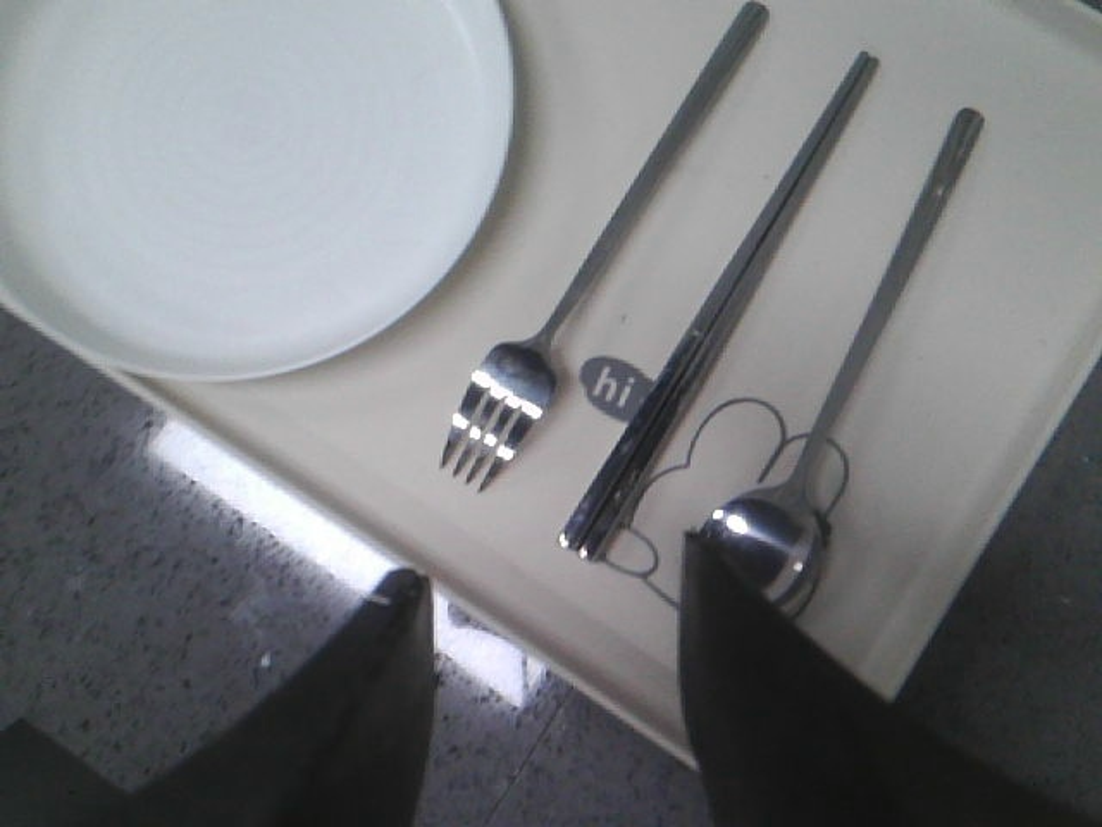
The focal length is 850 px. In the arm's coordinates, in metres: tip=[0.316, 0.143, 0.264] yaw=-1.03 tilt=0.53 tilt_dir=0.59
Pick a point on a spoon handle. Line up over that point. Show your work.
Spoon handle: pixel (966, 128)
Spot straight below the gripper: (579, 578)
Error right in the image ~ 0.129 m
Error up in the image ~ 0.142 m
Image right, in the arm's axes = (cos(yaw), sin(yaw)) = (cos(-1.03), sin(-1.03)) = (0.515, -0.857)
Image up, in the arm's axes = (-sin(yaw), cos(yaw)) = (0.857, 0.515)
Move = error right * image right + error up * image up = 0.129 * (0.515, -0.857) + 0.142 * (0.857, 0.515) = (0.188, -0.037) m
Goal = tip + move = (0.316, 0.143) + (0.188, -0.037) = (0.504, 0.106) m
Distance to move = sqrt(0.188**2 + (-0.037)**2) = 0.192 m
Already lined up (within 0.02 m)? 0.192 >= 0.02, so no
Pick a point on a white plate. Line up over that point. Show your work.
White plate: pixel (243, 181)
Spot straight below the gripper: (579, 578)
Error right in the image ~ -0.107 m
Error up in the image ~ 0.132 m
Image right, in the arm's axes = (cos(yaw), sin(yaw)) = (cos(-1.03), sin(-1.03)) = (0.515, -0.857)
Image up, in the arm's axes = (-sin(yaw), cos(yaw)) = (0.857, 0.515)
Move = error right * image right + error up * image up = -0.107 * (0.515, -0.857) + 0.132 * (0.857, 0.515) = (0.058, 0.160) m
Goal = tip + move = (0.316, 0.143) + (0.058, 0.160) = (0.374, 0.303) m
Distance to move = sqrt(0.058**2 + 0.160**2) = 0.170 m
Already lined up (within 0.02 m)? 0.170 >= 0.02, so no
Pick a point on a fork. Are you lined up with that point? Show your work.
Fork: pixel (510, 391)
Spot straight below the gripper: (579, 578)
Error right in the image ~ -0.020 m
Error up in the image ~ 0.058 m
Image right, in the arm's axes = (cos(yaw), sin(yaw)) = (cos(-1.03), sin(-1.03)) = (0.515, -0.857)
Image up, in the arm's axes = (-sin(yaw), cos(yaw)) = (0.857, 0.515)
Move = error right * image right + error up * image up = -0.020 * (0.515, -0.857) + 0.058 * (0.857, 0.515) = (0.039, 0.047) m
Goal = tip + move = (0.316, 0.143) + (0.039, 0.047) = (0.355, 0.190) m
Distance to move = sqrt(0.039**2 + 0.047**2) = 0.061 m
Lined up (within 0.02 m)? 0.061 >= 0.02, so no
